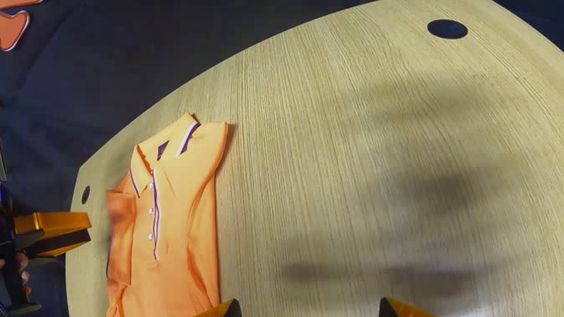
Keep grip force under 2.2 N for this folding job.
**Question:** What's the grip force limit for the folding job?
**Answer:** 2.2 N

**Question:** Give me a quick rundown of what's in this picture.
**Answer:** An orange collared shirt with dark trim lies on a pale wood-grain table with dark round holes, with gripper parts showing at the edges and a dark background behind.

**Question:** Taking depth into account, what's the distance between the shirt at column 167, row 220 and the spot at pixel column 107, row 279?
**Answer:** Straight line: 0.194 m.

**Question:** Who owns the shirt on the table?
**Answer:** Can't tell from the photo.

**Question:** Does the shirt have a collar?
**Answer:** Yes, it does.

